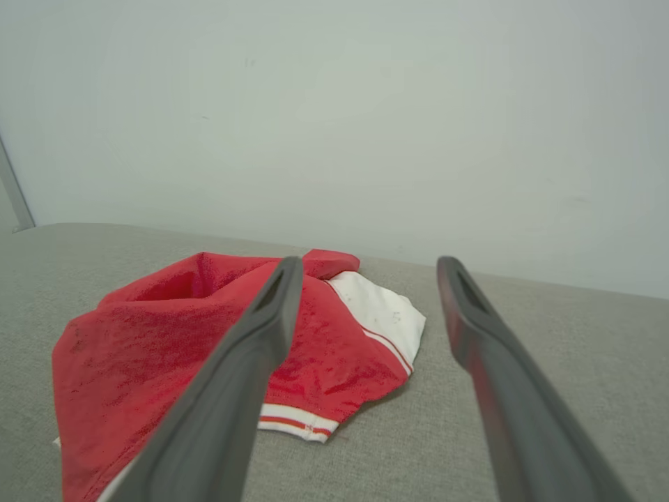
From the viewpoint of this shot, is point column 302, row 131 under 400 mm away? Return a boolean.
False
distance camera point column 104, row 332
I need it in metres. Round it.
Point column 104, row 332 sits about 0.22 m away.
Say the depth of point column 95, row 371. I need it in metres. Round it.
It's 0.22 m away.
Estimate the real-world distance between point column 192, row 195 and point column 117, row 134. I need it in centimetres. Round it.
Approximately 21 cm.
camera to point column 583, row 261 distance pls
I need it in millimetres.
525 mm.
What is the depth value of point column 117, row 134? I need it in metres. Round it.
Looks like 0.75 m.
